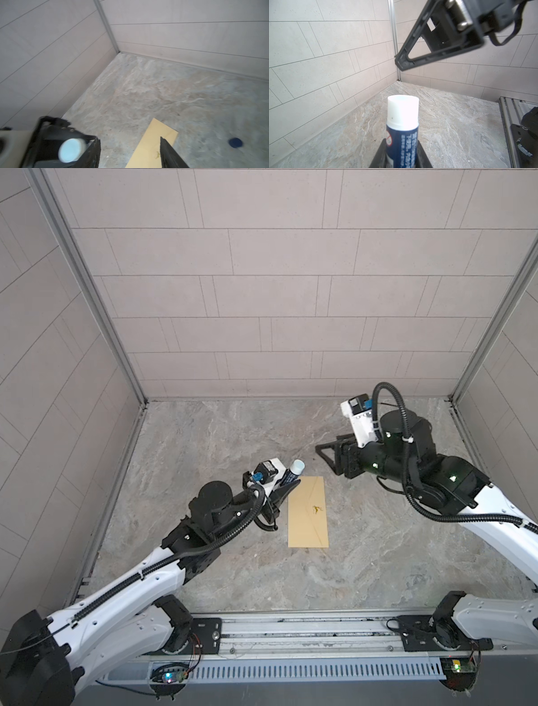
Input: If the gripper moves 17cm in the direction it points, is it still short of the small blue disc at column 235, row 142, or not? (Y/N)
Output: N
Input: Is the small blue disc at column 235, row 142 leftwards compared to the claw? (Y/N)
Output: N
